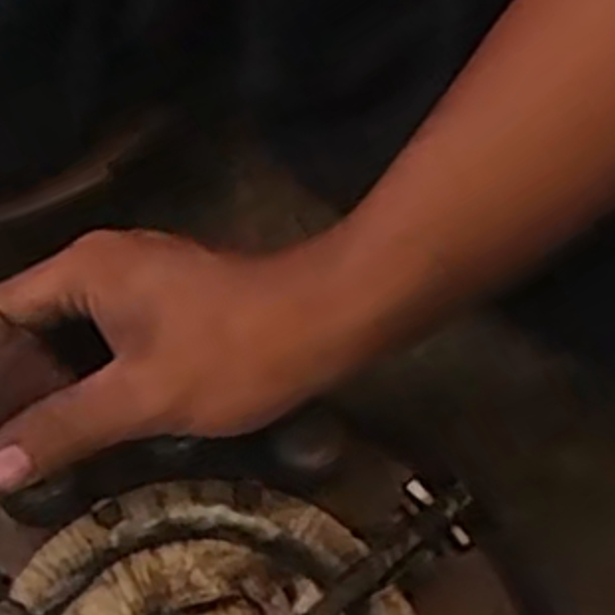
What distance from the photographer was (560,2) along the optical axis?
14.36 inches

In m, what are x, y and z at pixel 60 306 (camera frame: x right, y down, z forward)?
(-0.084, 0.000, 0.380)

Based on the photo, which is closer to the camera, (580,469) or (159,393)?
(159,393)

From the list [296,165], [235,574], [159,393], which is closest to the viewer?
[159,393]

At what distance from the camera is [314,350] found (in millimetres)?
366

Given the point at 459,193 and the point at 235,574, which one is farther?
the point at 235,574

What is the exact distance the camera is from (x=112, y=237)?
0.382m

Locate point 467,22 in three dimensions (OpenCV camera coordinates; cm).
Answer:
(6.0, -10.7, 42.4)

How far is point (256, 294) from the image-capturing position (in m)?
0.364

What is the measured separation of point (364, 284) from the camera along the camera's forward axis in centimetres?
36.5

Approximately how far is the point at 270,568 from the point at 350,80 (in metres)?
0.185

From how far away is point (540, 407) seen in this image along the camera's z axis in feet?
1.599

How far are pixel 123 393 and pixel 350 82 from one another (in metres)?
0.158

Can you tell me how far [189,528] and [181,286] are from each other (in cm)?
9.5

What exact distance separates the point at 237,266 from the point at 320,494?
0.092 metres

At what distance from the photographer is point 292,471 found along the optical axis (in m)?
0.409

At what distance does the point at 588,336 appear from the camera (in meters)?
0.505

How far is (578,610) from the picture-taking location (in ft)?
1.462

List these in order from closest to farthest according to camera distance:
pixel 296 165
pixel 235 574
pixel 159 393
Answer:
pixel 159 393
pixel 235 574
pixel 296 165

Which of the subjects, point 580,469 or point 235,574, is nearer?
point 235,574

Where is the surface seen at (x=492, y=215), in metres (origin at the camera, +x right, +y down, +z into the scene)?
(0.059, -0.030, 0.366)

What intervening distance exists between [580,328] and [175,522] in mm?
203

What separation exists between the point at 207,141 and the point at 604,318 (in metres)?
0.190
